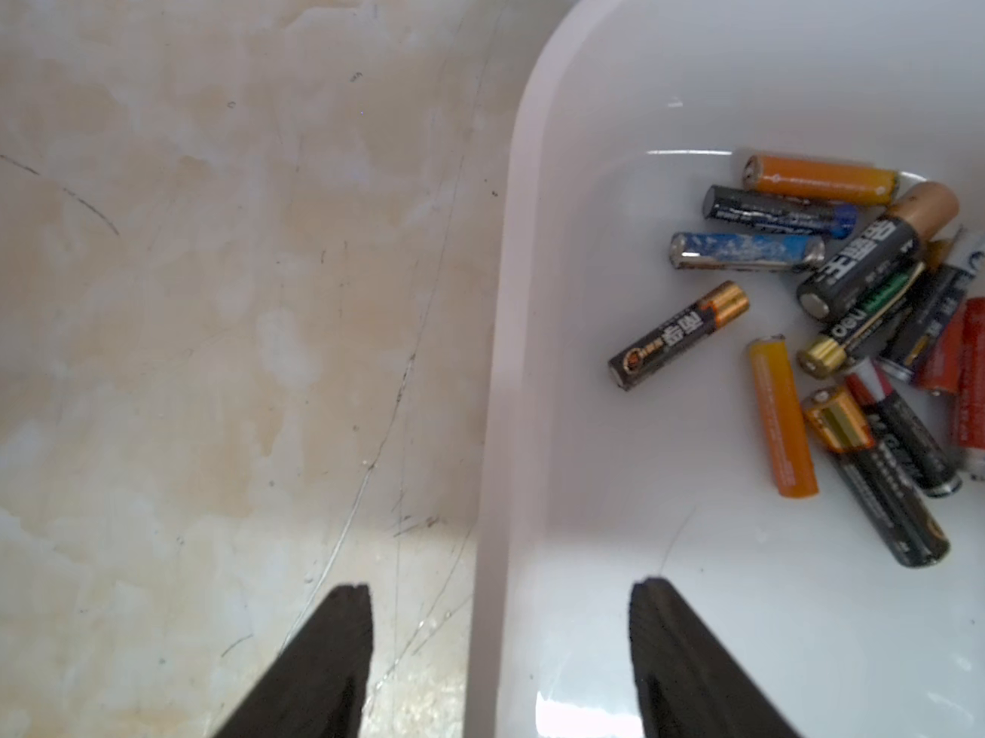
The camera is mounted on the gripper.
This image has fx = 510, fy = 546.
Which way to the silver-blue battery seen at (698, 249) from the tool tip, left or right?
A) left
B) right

B) right

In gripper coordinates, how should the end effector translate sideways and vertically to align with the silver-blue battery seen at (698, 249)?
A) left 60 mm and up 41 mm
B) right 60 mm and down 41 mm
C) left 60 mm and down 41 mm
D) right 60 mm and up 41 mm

D) right 60 mm and up 41 mm

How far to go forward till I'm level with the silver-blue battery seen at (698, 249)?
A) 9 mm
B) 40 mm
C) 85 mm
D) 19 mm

C) 85 mm

